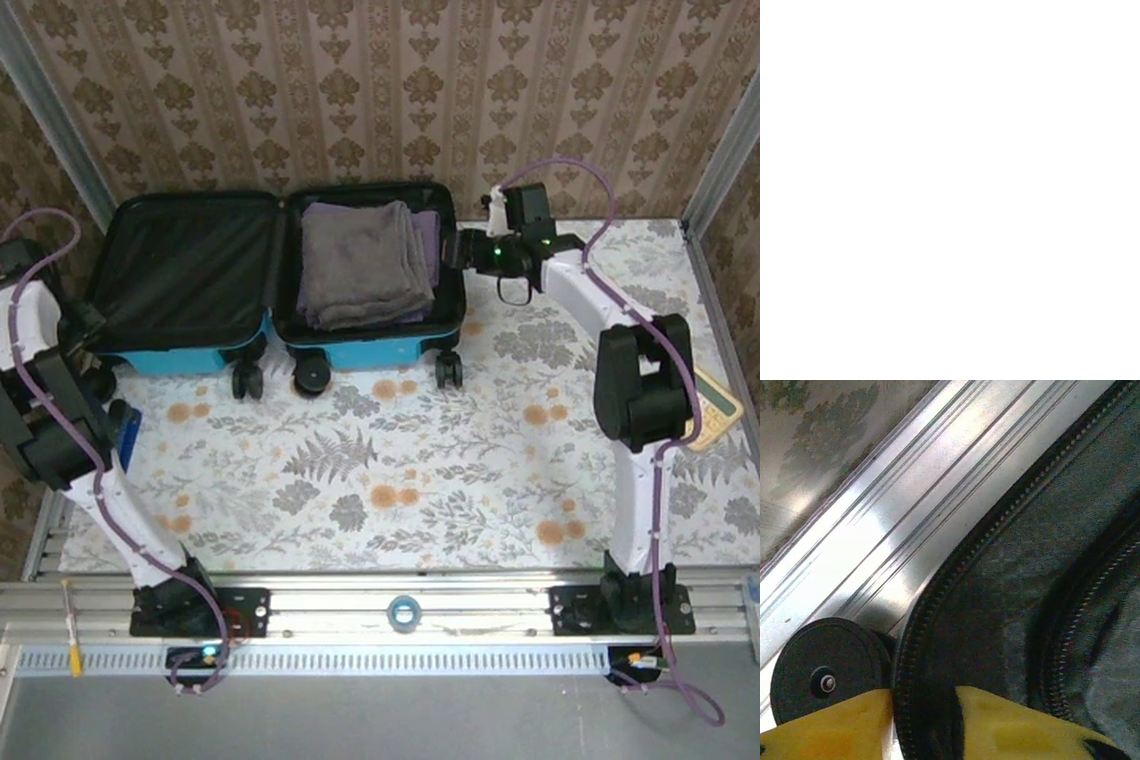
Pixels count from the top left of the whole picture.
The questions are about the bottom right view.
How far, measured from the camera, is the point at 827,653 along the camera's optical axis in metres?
0.151

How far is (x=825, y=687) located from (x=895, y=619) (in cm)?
6.6

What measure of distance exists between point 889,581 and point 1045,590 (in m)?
0.117

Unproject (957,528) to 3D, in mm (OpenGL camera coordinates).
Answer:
(4, 25, -208)

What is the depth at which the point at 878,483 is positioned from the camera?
223 millimetres

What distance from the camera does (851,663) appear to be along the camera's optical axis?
0.147 metres

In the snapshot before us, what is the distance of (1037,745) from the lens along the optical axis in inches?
2.65

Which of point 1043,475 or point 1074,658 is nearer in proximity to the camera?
point 1043,475

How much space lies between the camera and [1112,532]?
113 millimetres

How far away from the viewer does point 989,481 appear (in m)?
0.209

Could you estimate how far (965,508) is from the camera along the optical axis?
208 mm

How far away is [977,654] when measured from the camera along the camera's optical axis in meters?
0.108

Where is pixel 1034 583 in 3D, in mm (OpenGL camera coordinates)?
(27, -4, -114)

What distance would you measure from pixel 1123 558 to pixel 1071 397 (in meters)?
0.132

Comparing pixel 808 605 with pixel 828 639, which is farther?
pixel 808 605

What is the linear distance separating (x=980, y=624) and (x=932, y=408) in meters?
0.171

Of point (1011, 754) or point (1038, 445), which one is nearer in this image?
point (1011, 754)
